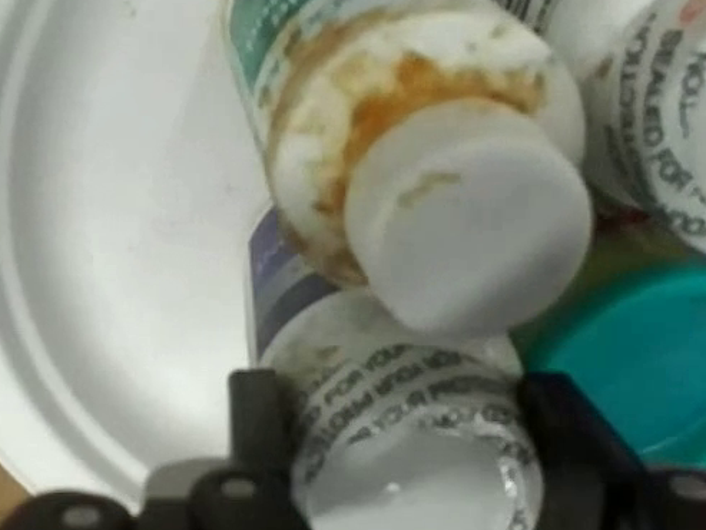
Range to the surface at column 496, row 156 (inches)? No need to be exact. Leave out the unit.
5
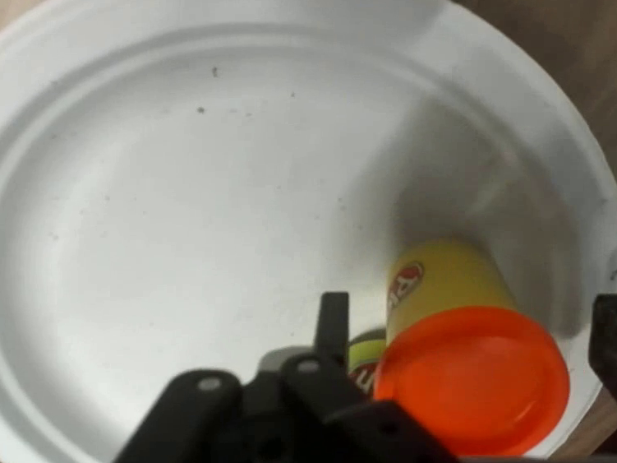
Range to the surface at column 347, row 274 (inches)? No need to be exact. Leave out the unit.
8
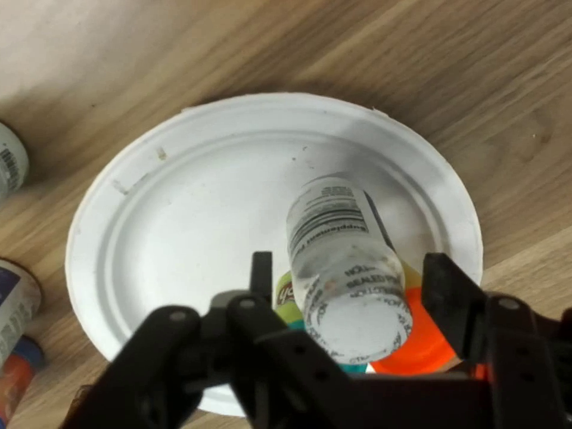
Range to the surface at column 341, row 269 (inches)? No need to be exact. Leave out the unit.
6
